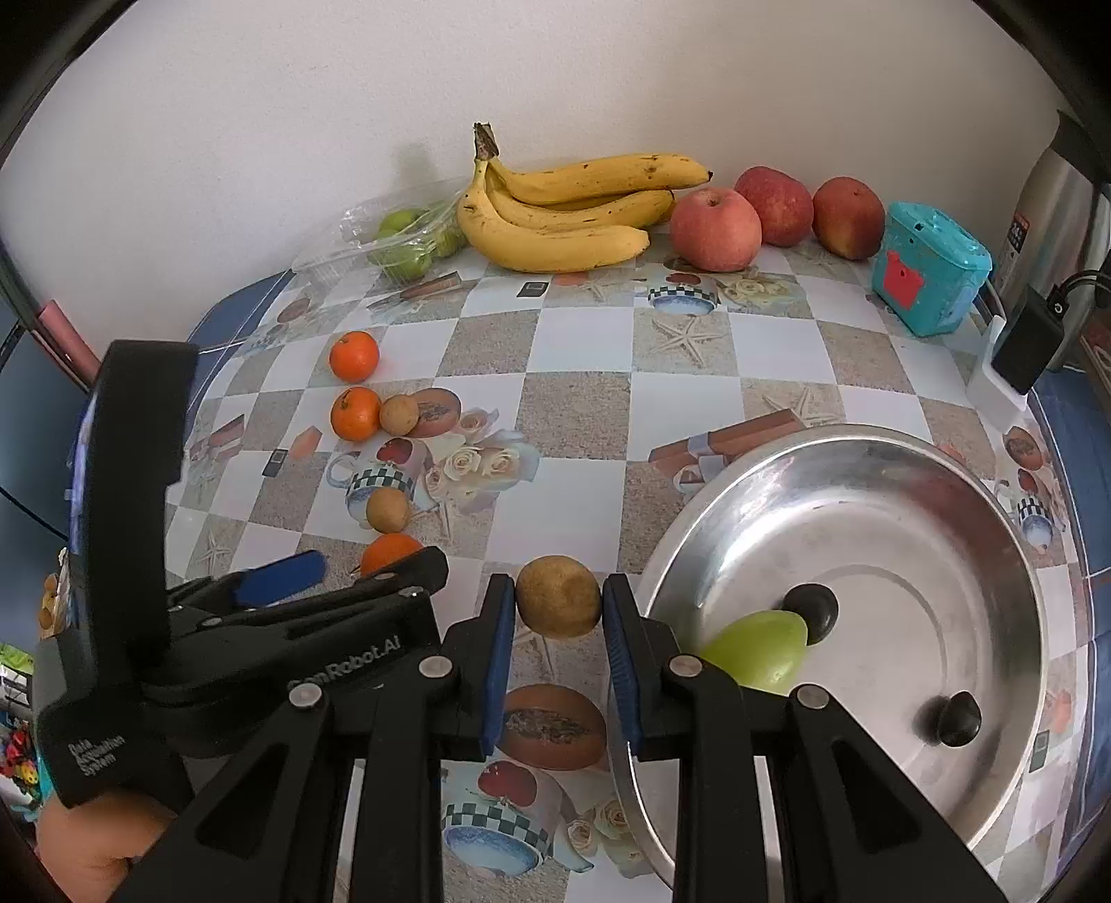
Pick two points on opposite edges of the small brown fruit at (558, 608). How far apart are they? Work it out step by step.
Real span ≈ 2.4 cm
Endpoints: (558, 556), (558, 638)
Span in the image = 638 - 556 = 82 px
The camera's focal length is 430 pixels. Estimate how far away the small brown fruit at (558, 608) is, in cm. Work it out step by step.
Depth = focal length * real span / span in the image = 430 * 2.4 / 82 = 12.6 cm
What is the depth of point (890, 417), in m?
0.200
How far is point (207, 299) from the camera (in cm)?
53.1
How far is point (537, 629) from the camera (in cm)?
11.8
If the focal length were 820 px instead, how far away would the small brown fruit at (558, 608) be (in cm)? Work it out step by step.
Depth = focal length * real span / span in the image = 820 * 2.4 / 82 = 24.0 cm
